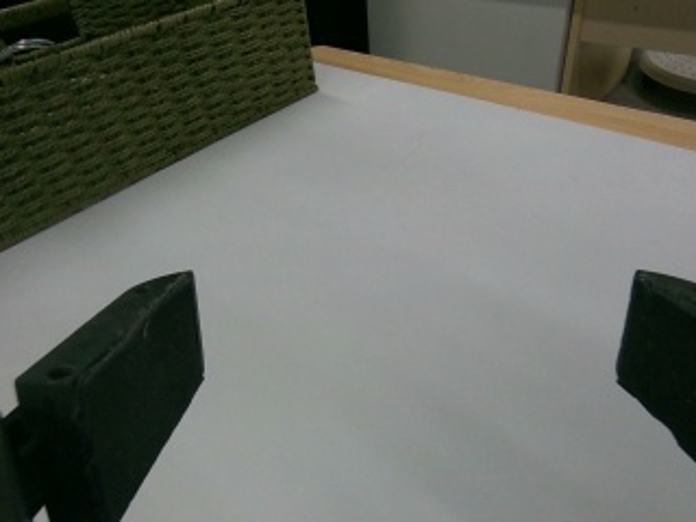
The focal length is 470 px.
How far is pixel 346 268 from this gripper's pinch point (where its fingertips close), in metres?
0.207

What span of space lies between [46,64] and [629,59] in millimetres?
2009

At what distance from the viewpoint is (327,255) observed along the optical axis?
1.090 feet

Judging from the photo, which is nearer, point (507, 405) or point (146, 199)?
point (507, 405)

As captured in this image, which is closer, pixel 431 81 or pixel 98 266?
pixel 98 266

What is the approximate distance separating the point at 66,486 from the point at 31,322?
31.2 centimetres

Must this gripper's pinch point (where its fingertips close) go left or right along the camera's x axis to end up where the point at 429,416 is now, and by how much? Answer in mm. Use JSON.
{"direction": "right", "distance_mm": 27}

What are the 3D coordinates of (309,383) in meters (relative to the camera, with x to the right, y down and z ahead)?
(-0.020, 0.066, 0.255)

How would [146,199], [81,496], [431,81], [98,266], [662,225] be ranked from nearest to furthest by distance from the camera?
[81,496]
[662,225]
[98,266]
[146,199]
[431,81]

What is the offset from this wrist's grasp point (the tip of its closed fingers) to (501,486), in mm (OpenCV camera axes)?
(53, 91, 89)

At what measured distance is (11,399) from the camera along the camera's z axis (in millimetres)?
276

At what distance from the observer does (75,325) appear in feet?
1.032

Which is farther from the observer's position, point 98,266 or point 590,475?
point 98,266

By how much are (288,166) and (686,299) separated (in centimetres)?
38.0

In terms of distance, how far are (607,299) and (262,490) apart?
0.699 ft

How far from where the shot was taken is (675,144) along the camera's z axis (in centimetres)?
40.6

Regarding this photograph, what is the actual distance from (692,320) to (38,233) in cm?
45.5

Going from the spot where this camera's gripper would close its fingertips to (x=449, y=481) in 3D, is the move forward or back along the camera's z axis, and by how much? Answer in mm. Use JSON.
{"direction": "forward", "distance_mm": 94}

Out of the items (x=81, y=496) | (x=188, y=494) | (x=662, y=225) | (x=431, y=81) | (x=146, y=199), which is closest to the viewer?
(x=81, y=496)

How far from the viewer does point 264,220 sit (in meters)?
0.374

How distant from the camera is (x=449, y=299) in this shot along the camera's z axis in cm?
28.5

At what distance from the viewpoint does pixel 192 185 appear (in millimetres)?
427

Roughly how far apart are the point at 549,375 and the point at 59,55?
1.331 ft

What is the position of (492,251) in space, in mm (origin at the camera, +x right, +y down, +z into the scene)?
(96, -7, 311)

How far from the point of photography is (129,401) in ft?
0.231

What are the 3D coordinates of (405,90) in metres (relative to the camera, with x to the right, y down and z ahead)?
(0.065, -0.190, 0.524)

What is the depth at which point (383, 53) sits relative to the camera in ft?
5.664
